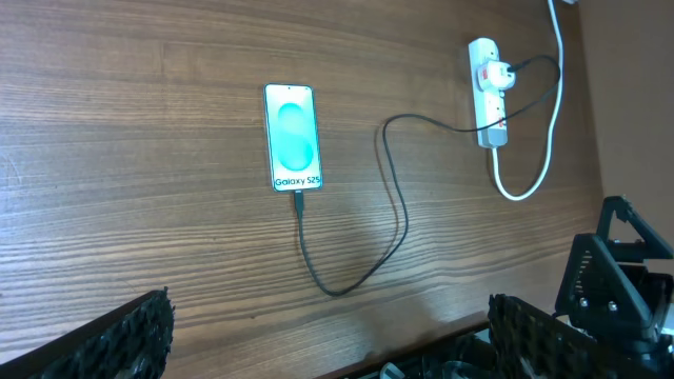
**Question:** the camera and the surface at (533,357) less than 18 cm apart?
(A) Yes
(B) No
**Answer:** (A) Yes

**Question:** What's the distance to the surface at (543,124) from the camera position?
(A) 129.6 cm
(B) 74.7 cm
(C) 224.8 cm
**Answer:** (B) 74.7 cm

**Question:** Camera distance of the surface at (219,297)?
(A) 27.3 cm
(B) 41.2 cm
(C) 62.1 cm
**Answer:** (B) 41.2 cm

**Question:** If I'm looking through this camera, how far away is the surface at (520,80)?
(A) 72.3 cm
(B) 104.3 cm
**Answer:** (A) 72.3 cm

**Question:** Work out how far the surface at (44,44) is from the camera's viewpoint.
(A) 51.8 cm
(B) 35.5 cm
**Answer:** (B) 35.5 cm

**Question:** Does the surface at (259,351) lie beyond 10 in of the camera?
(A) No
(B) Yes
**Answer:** (B) Yes

